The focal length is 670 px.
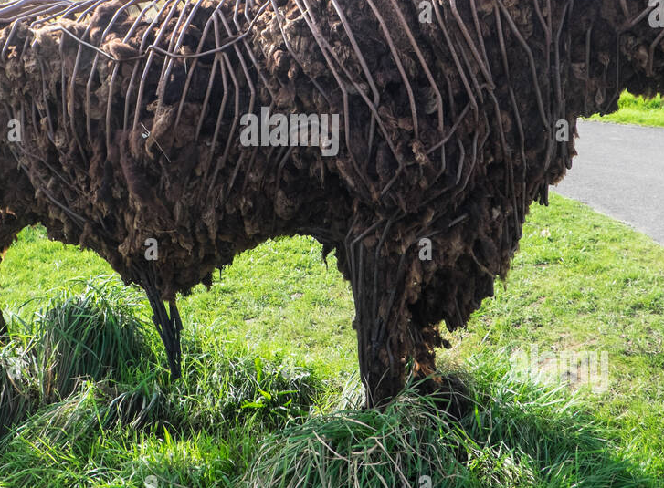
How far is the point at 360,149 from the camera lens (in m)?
2.44

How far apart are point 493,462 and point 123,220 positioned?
1.83 m

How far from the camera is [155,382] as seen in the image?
3531mm

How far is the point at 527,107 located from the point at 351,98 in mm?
631

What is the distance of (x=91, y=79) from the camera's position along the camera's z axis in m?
2.59

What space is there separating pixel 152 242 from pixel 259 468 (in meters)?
1.00

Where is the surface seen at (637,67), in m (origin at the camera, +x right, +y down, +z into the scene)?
(1.11, -0.65, 2.48)

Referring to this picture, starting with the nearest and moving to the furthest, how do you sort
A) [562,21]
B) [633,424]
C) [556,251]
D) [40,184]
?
[562,21] < [40,184] < [633,424] < [556,251]

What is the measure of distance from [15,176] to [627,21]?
2573 millimetres

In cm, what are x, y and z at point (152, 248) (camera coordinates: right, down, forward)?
(-75, 2, 278)

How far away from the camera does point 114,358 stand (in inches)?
145

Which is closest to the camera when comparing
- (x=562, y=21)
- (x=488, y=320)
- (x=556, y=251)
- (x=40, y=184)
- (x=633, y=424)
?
(x=562, y=21)

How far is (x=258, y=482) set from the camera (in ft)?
8.81

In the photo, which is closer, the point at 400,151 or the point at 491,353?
the point at 400,151

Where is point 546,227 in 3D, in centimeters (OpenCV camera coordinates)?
(209, -18, 675)

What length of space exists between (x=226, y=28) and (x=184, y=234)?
84 centimetres

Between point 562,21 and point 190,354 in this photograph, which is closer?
point 562,21

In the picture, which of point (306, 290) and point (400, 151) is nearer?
point (400, 151)

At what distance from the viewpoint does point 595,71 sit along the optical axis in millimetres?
2490

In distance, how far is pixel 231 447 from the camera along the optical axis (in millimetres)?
3094

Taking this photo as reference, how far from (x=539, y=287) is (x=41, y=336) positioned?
3.66 meters

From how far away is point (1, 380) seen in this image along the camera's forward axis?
3331mm

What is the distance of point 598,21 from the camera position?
2407 millimetres
